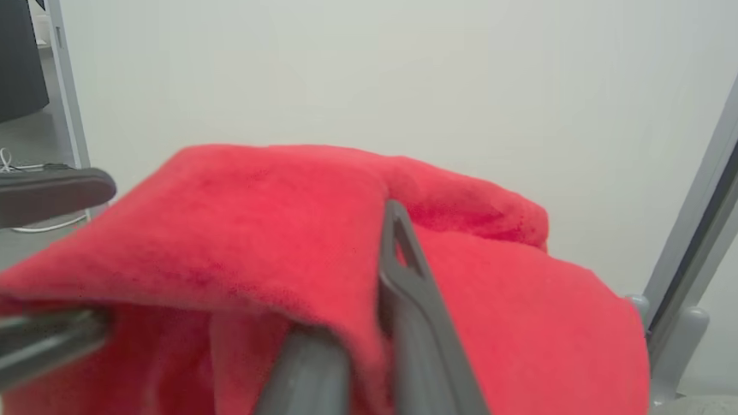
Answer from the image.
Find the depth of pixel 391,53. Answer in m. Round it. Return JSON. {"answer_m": 0.55}
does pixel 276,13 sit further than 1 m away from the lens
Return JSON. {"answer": false}
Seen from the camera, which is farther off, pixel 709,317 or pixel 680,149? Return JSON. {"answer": "pixel 709,317"}
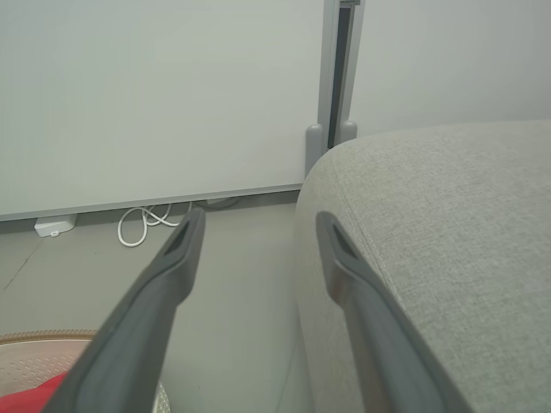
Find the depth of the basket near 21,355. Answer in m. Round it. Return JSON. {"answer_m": 0.36}
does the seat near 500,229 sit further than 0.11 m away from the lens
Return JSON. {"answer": true}
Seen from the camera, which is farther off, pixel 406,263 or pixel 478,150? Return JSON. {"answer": "pixel 478,150"}
